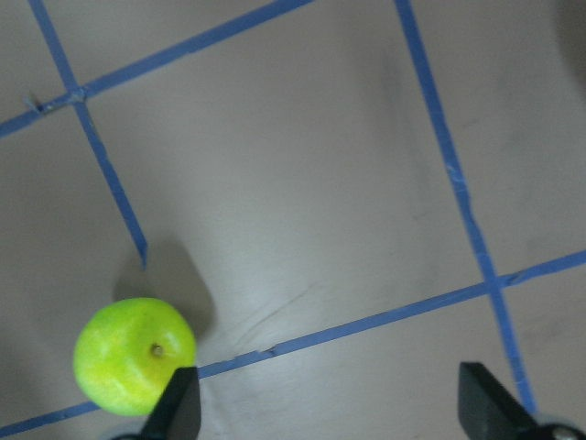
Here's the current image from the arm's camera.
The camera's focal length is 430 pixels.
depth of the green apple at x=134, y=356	29 centimetres.
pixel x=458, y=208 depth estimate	31 centimetres.
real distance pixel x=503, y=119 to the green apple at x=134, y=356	30 centimetres.
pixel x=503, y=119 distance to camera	29 centimetres.
